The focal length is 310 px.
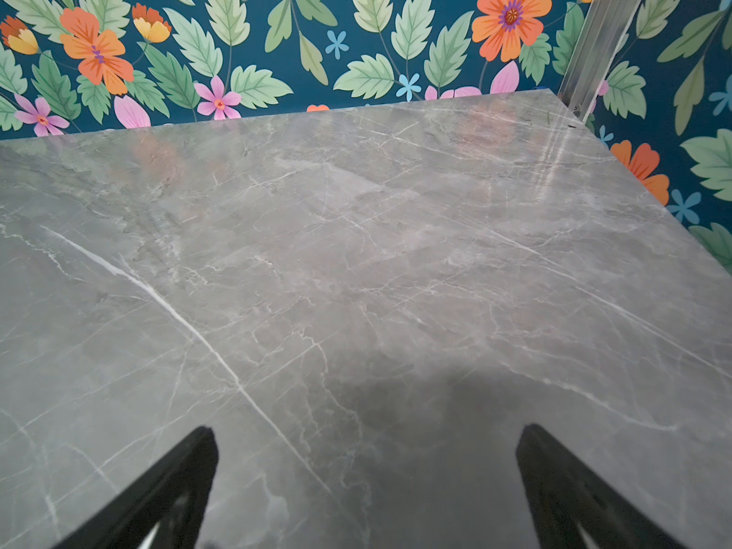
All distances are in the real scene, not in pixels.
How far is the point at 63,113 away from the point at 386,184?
448 millimetres

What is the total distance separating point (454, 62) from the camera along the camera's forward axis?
38.3 centimetres

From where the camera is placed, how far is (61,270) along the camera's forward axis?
246 millimetres

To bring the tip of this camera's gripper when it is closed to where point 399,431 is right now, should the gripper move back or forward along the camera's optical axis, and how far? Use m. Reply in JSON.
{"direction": "forward", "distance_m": 0.068}

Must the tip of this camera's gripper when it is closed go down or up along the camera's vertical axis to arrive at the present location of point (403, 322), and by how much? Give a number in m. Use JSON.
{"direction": "up", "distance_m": 0.020}

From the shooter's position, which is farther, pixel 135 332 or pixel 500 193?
pixel 500 193

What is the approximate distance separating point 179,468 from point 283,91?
0.423m

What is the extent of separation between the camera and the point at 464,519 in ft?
0.464

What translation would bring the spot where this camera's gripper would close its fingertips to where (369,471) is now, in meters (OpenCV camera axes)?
(0.004, 0.042, 0.058)

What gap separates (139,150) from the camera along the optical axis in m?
0.361

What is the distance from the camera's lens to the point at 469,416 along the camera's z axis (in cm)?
16.8

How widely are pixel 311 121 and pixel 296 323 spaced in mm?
269

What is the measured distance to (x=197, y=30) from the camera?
1.143 feet

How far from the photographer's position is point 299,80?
1.285 feet

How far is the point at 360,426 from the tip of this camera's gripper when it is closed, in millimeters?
76

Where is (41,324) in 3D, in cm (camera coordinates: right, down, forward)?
(-23.2, 3.3, 21.5)

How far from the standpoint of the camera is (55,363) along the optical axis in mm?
196

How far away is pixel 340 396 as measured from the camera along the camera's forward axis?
0.176 metres

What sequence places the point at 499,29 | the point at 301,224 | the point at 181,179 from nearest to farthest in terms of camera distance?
the point at 301,224 → the point at 181,179 → the point at 499,29

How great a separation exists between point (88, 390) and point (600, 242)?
14.19 inches

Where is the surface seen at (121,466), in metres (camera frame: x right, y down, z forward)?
(-0.127, 0.093, 0.159)

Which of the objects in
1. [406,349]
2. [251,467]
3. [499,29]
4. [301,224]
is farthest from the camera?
[499,29]

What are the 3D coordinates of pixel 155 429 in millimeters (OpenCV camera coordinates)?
(-117, 80, 169)

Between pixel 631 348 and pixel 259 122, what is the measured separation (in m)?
0.413

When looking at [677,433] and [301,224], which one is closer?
[677,433]

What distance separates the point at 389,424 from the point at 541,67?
1.453 ft
